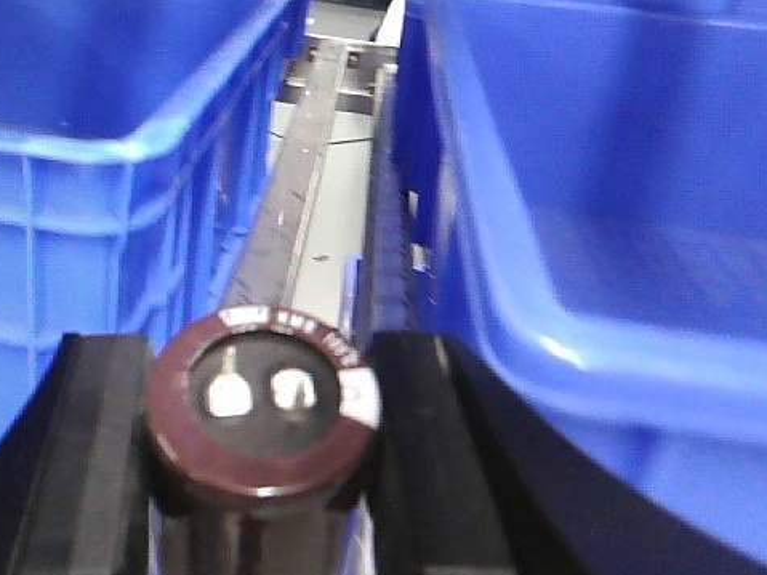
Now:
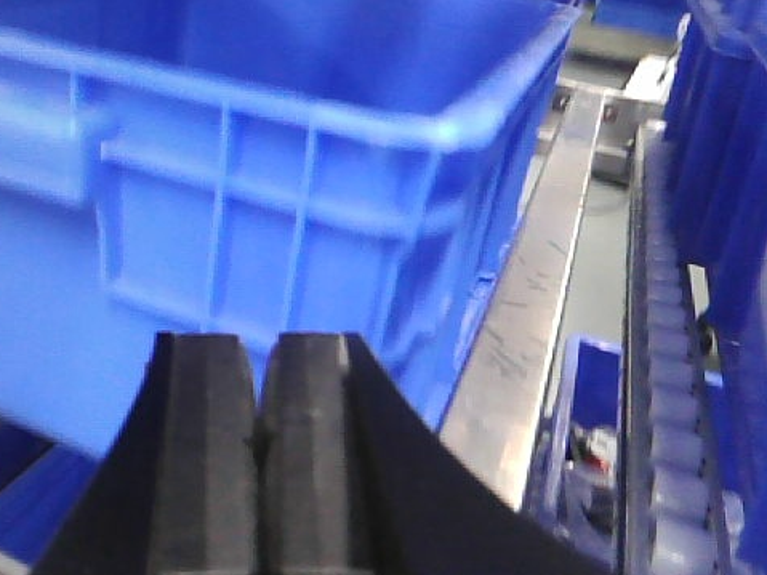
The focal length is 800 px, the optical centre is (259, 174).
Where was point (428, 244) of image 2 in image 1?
[143, 234]
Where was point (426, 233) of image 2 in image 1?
[135, 228]
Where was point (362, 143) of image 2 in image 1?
[69, 163]
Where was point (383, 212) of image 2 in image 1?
[98, 216]
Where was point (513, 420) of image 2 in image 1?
hidden
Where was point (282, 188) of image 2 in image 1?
[11, 206]
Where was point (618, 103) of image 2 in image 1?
[362, 49]
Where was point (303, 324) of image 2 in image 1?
[50, 318]
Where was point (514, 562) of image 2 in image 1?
on the gripper
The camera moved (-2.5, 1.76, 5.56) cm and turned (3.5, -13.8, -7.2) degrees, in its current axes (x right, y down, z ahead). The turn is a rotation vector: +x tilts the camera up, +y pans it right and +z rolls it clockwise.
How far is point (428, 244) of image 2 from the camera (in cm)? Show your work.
Match in image 1: (143, 234)
Lens distortion: small
Corrected for the turn = (143, 234) rotated by (-3.5, 13.8, 7.2) degrees = (326, 280)
Disparity in x = 326 - 428 = -102 px
Pixels from centre = 326 - 259 = 67 px
Depth = (focal length * move right - pixels from centre * move ahead) / disparity = (800 * (-2.5) - 67 * 5.56) / (-102) = (-2000 - 372.52) / (-102) = -2372.52 / (-102) = 23.3 cm
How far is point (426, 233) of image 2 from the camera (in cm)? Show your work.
Match in image 1: (135, 228)
Lens distortion: small
Corrected for the turn = (135, 228) rotated by (-3.5, 13.8, 7.2) degrees = (319, 273)
Disparity in x = 319 - 426 = -107 px
Pixels from centre = 319 - 259 = 60 px
Depth = (focal length * move right - pixels from centre * move ahead) / disparity = (800 * (-2.5) - 60 * 5.56) / (-107) = (-2000 - 333.6) / (-107) = -2333.6 / (-107) = 21.8 cm
